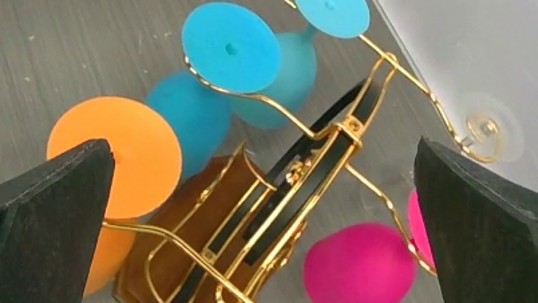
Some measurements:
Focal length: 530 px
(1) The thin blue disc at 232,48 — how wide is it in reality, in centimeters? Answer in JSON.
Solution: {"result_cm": 7.4}
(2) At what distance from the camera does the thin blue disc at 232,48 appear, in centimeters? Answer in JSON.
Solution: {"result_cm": 37.9}
